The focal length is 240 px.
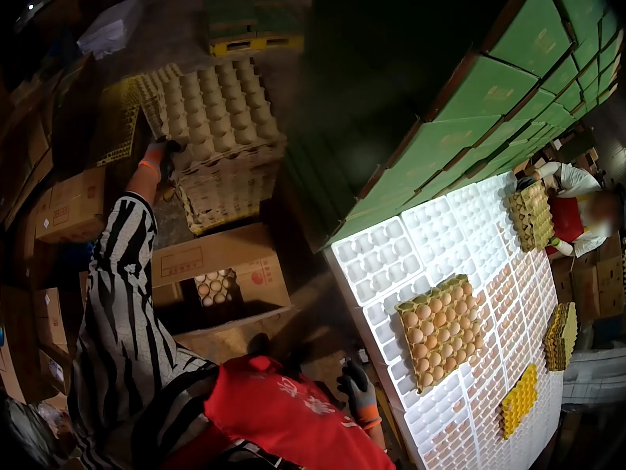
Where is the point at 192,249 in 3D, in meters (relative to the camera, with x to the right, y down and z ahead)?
(-0.395, 0.050, 0.716)

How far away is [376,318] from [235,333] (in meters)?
0.922

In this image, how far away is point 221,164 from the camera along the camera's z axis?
1.739 ft

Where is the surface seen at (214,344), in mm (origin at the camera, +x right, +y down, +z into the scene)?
(-542, 602, 1138)

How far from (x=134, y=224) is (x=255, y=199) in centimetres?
56.6

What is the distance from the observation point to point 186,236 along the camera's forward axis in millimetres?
1385

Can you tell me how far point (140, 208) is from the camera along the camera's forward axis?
12.37 inches

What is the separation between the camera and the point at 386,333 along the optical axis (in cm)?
64.0

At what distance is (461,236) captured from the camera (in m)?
0.748

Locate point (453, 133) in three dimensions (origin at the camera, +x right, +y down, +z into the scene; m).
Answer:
(0.165, -0.119, 0.228)

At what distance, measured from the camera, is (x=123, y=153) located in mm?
1220

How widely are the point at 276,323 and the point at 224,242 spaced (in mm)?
769

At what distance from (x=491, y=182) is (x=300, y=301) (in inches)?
48.88

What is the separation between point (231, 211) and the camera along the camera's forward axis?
83.8 centimetres

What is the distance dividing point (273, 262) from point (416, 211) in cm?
50.2

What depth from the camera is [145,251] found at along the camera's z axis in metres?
0.307

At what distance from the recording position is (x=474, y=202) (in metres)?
0.826
